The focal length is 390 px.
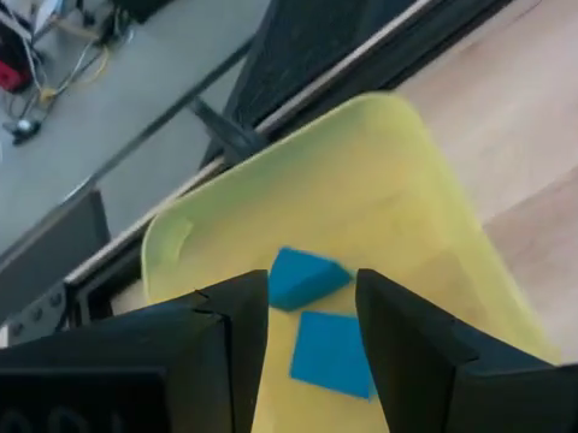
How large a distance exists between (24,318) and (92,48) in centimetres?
268.1

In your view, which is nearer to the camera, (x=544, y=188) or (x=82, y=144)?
(x=544, y=188)

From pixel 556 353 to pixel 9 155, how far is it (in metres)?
3.05

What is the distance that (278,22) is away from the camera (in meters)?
0.71

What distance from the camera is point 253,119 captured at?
25.5cm

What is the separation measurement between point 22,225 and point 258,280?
2.47 m

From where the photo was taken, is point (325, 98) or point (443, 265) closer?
point (443, 265)

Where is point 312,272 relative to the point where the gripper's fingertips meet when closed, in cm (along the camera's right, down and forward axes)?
(0.4, 0.5, 6.4)

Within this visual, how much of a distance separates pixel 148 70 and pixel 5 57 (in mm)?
1285

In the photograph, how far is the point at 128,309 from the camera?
25.6 centimetres

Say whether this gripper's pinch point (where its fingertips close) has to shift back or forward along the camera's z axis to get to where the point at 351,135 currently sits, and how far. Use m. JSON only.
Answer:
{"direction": "forward", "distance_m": 0.049}

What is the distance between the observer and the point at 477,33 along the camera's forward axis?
217 millimetres

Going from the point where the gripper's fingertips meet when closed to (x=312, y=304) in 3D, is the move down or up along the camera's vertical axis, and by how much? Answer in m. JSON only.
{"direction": "down", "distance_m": 0.024}

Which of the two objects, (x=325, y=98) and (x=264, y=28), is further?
(x=264, y=28)

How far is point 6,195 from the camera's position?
2.29m

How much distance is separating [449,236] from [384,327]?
11.3cm

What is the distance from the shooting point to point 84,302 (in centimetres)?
25.6

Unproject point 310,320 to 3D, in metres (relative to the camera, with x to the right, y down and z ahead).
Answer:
(0.009, 0.047, 0.174)

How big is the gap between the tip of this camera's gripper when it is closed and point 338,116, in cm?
7.6

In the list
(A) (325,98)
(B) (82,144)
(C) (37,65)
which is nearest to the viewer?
(A) (325,98)

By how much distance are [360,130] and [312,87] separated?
0.322 feet

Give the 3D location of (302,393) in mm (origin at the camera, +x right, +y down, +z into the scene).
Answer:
(6, 85, 184)

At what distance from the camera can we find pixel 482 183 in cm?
18.6

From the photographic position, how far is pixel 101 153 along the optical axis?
6.480 ft

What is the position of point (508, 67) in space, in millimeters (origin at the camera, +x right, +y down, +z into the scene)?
(112, -76, 202)

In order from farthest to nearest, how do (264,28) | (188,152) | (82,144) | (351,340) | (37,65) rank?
(37,65) → (82,144) → (188,152) → (264,28) → (351,340)

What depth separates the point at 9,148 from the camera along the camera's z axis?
2.52 m
